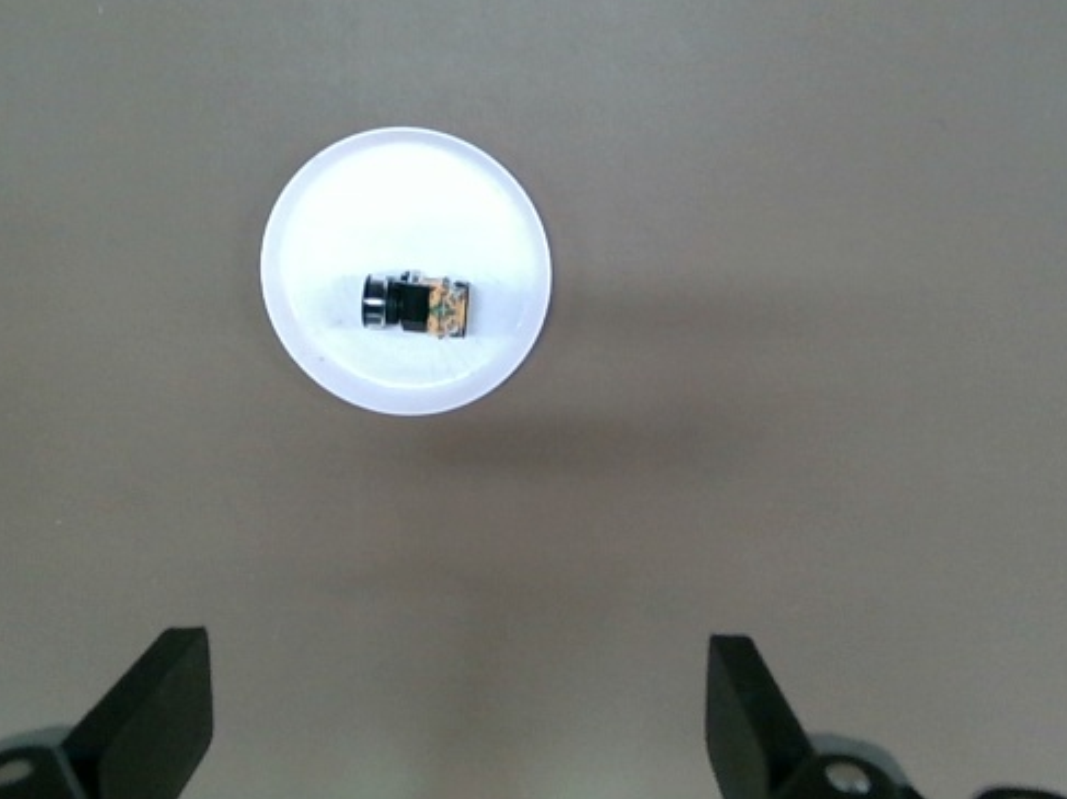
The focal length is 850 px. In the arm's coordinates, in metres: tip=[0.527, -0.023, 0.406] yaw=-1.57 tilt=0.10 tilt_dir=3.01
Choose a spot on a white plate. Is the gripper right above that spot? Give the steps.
White plate: pixel (404, 191)
Spot straight below the gripper: (507, 307)
Gap right in the picture ~ -0.066 m
Gap up in the picture ~ 0.076 m
Picture right, in the arm's axes = (cos(yaw), sin(yaw)) = (cos(-1.57), sin(-1.57)) = (0.001, -1.000)
Picture up, in the arm's axes = (-sin(yaw), cos(yaw)) = (1.000, 0.001)
Move = gap right * picture right + gap up * picture up = -0.066 * (0.001, -1.000) + 0.076 * (1.000, 0.001) = (0.076, 0.066) m
Goal = tip + move = (0.527, -0.023) + (0.076, 0.066) = (0.603, 0.043) m
Length of the move = sqrt(0.076**2 + 0.066**2) = 0.101 m
Lined up (within 0.02 m)? 0.101 >= 0.02, so no
